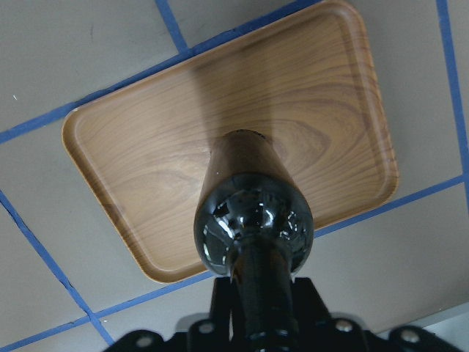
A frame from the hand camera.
Q1. Is the tray at 294,81 less than 130 millimetres from where the fingers end? Reply YES or NO.
A1. NO

